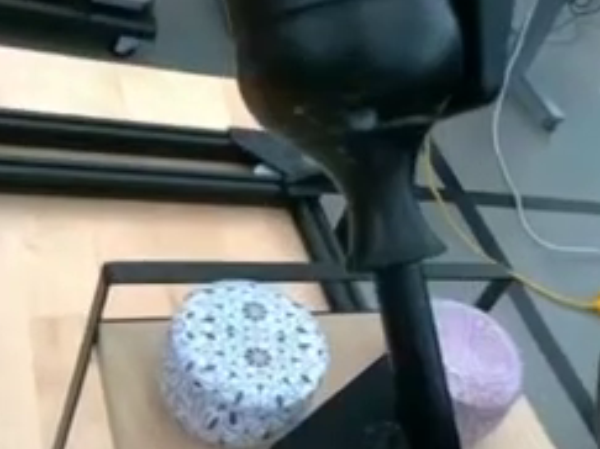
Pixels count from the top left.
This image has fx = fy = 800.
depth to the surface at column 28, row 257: 55.8 centimeters.
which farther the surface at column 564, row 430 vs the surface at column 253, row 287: The surface at column 564, row 430.
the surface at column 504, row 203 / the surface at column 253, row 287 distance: 222.8 centimeters.
